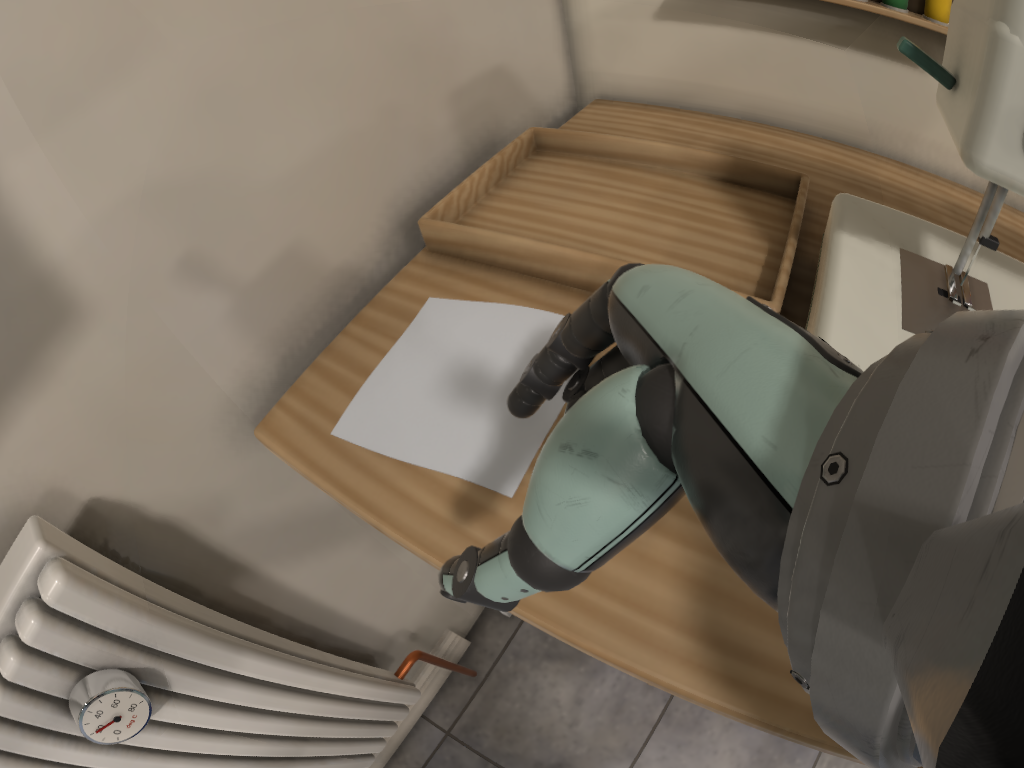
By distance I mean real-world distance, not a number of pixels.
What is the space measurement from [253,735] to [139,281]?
1.357 ft

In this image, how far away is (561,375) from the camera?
0.187 meters

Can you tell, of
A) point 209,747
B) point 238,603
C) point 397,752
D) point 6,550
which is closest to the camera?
point 6,550

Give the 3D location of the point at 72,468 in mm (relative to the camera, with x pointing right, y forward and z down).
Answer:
(-300, 239, 58)

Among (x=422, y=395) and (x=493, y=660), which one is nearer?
(x=422, y=395)

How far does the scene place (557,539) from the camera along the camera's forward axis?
10.0 centimetres

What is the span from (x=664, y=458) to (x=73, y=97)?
342 mm

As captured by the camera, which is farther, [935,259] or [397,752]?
[397,752]

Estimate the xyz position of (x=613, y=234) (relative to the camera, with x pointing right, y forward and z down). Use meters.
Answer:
(0.083, 0.387, -0.123)

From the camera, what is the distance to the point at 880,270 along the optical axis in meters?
0.231

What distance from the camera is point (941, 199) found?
1.211ft

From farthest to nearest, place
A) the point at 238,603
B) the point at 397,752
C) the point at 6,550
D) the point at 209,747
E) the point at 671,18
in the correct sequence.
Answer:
the point at 397,752 → the point at 671,18 → the point at 238,603 → the point at 209,747 → the point at 6,550

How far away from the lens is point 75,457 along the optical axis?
0.240m

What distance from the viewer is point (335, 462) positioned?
0.307m

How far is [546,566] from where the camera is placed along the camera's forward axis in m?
0.106

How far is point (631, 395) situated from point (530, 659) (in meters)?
0.989

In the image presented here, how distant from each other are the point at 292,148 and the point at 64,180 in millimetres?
174

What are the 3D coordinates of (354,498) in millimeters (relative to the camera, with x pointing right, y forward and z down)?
(-97, 288, 71)

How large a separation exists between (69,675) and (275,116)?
40.3cm

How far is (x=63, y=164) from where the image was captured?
0.593 ft

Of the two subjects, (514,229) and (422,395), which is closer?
(422,395)

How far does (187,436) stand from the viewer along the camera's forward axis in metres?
0.321

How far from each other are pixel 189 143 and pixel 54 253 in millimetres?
113
